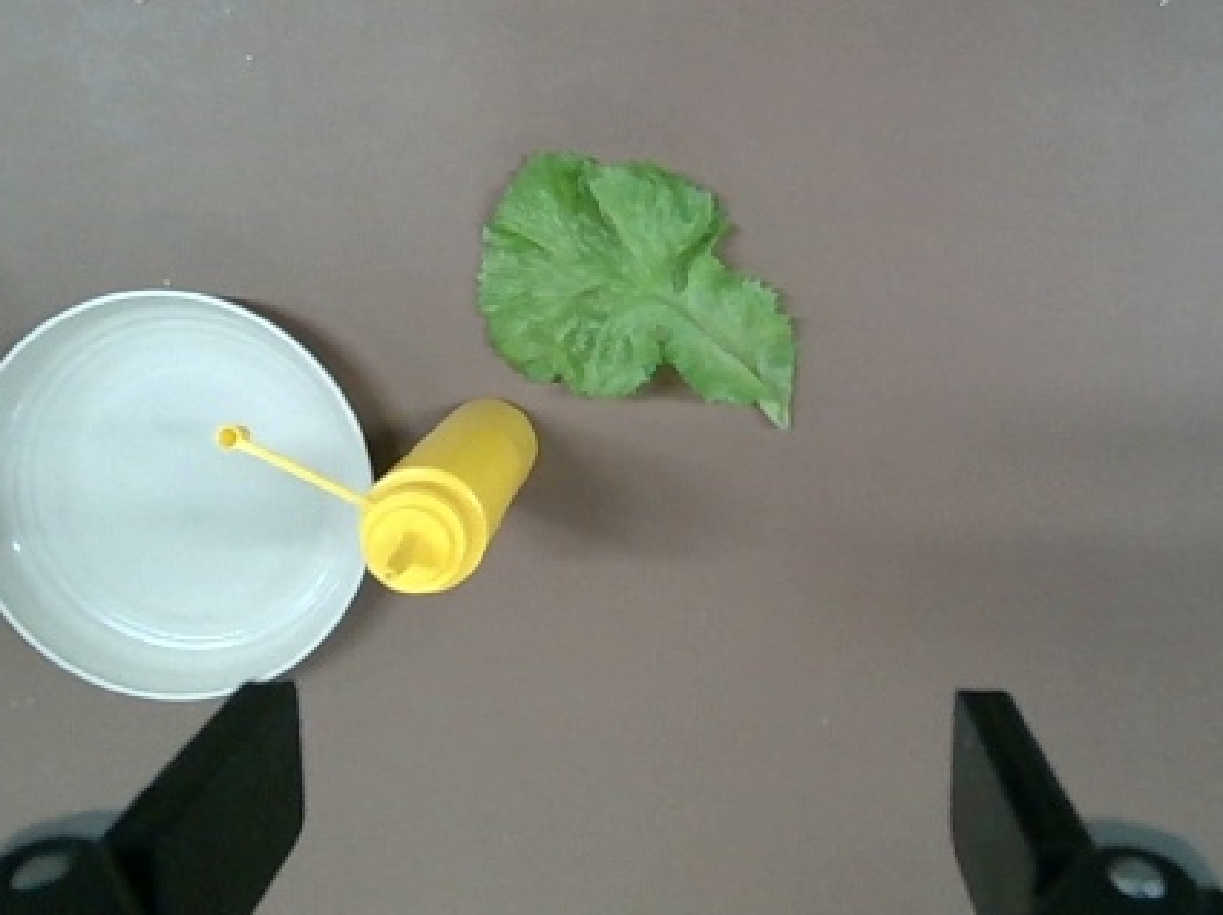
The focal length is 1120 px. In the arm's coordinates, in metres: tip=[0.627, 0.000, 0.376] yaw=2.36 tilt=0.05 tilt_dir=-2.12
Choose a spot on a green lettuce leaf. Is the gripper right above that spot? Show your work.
Green lettuce leaf: at (608, 289)
Going straight down, the gripper lands at: (686, 381)
Gap right in the image ≈ -0.037 m
Gap up in the image ≈ 0.044 m
Image right, in the arm's axes = (cos(yaw), sin(yaw)) = (cos(2.36), sin(2.36)) = (-0.710, 0.704)
Image up, in the arm's axes = (-sin(yaw), cos(yaw)) = (-0.704, -0.710)
Move = gap right · image right + gap up · image up = -0.037 · (-0.710, 0.704) + 0.044 · (-0.704, -0.710) = (-0.005, -0.057) m
Target = tip + move = (0.627, 0.000) + (-0.005, -0.057) = (0.622, -0.057) m
Length of the move = √((-0.005)² + (-0.057)²) = 0.057 m
Lined up (within 0.02 m)? 0.057 ≥ 0.02, so no
